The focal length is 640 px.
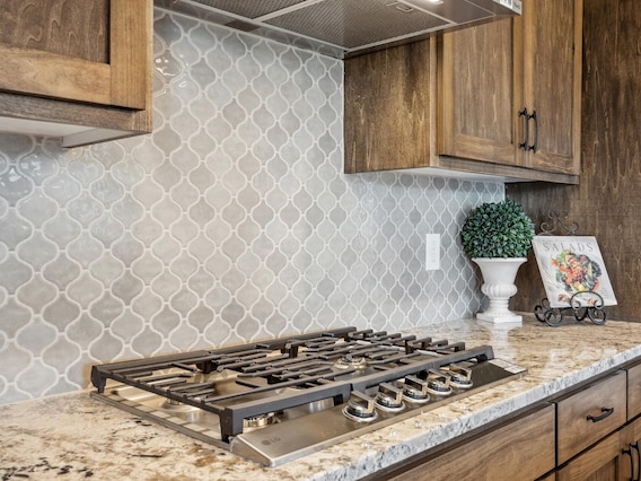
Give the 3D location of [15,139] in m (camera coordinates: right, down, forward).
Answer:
(-0.60, -0.20, 1.28)

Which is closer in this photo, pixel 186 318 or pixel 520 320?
pixel 186 318

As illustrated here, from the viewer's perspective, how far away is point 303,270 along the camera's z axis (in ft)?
6.11

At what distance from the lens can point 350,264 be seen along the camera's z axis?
201cm

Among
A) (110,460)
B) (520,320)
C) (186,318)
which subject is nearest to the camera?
(110,460)

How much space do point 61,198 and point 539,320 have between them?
5.61 ft

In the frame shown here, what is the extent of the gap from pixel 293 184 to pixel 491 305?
3.20 ft

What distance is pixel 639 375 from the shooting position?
193cm

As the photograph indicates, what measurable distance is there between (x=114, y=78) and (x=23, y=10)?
0.50ft

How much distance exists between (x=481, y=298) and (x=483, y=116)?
0.89m

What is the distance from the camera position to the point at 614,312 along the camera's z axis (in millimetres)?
2428

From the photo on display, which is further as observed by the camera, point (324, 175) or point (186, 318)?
point (324, 175)

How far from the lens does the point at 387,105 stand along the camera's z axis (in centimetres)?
187

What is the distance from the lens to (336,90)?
6.44 feet

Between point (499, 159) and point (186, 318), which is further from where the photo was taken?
point (499, 159)

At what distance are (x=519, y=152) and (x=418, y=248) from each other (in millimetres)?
471

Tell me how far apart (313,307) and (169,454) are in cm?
94

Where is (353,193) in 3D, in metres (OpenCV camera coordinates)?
(0.10, -0.15, 2.02)

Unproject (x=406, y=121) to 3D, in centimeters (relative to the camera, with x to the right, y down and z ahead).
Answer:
(25, -34, 182)

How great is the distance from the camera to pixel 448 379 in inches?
52.5

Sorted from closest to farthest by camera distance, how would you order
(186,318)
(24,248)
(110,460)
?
(110,460)
(24,248)
(186,318)

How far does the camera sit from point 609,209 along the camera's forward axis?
2440 mm

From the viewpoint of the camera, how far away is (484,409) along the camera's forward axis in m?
1.22
